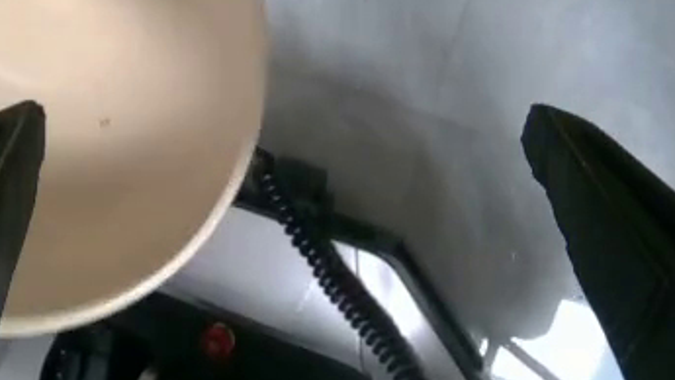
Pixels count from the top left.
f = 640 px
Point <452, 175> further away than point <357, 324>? yes
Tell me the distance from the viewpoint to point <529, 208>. 69.4 cm
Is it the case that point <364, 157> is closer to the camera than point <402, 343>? no
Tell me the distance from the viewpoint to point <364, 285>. 50.4 cm
